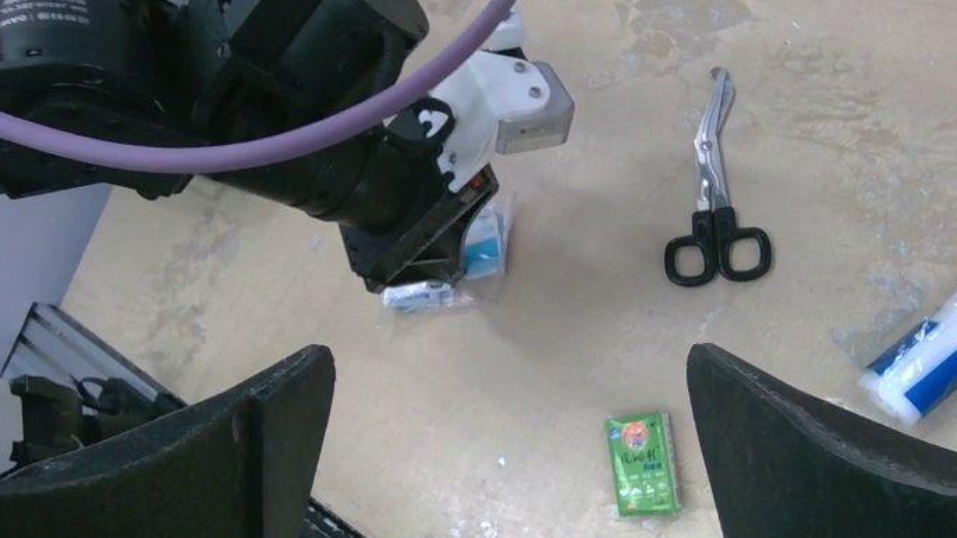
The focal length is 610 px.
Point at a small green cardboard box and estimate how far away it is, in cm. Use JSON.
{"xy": [642, 464], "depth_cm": 34.6}
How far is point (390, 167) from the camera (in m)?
0.311
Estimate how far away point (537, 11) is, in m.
0.477
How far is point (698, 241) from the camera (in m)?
0.376
